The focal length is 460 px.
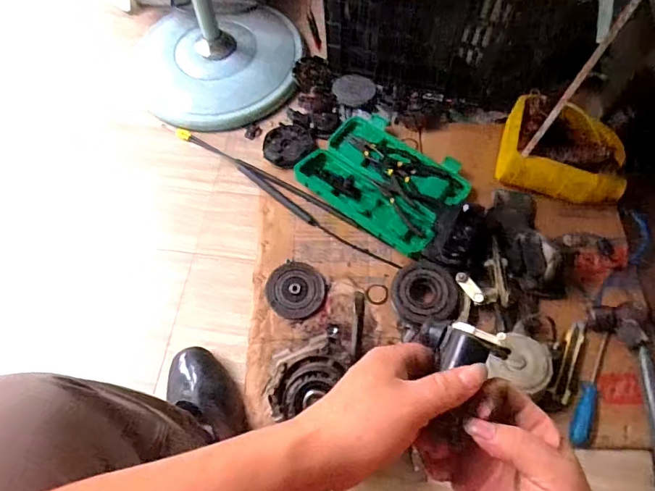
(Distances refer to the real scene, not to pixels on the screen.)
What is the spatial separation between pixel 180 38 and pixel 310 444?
1144mm

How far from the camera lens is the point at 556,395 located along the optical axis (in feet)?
2.389

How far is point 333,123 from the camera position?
3.252ft

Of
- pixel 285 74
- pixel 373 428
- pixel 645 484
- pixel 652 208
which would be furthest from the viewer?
pixel 285 74

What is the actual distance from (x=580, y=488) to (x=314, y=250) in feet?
2.087

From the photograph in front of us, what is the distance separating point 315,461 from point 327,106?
2.864ft

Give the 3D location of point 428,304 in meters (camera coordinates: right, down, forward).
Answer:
(0.172, 0.100, 0.777)

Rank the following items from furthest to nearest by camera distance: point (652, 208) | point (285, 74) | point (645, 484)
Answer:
point (285, 74)
point (652, 208)
point (645, 484)

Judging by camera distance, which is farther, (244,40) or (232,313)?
(244,40)

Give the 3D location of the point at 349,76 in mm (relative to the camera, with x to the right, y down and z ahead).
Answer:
(52, -401, 1086)

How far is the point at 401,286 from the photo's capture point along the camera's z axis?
79.6 cm

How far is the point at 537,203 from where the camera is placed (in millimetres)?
895

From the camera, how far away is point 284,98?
103.9cm

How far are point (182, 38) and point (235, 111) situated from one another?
27.9 cm

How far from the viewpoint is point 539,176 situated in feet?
2.824

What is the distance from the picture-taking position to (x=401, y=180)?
910mm

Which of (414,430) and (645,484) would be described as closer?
(414,430)

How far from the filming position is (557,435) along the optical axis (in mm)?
308

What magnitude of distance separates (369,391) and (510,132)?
778mm

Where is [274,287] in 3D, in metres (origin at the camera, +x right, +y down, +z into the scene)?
(-0.098, 0.076, 0.838)

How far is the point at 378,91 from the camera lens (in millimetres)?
1038

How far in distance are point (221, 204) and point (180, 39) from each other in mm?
509

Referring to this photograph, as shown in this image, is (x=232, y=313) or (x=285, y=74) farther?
(x=285, y=74)
